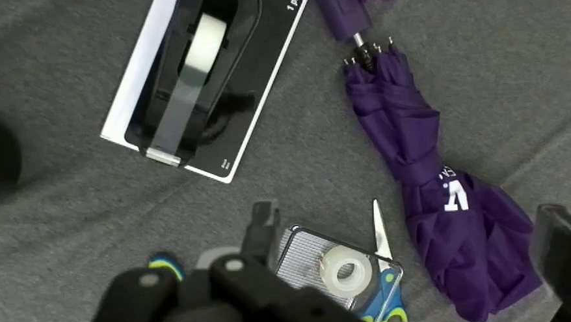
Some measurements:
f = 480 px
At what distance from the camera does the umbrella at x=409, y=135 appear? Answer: about 0.455 meters
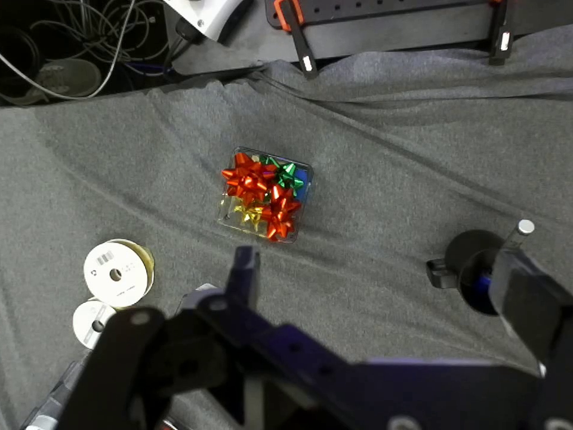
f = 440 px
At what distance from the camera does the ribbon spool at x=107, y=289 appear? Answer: about 0.696 meters
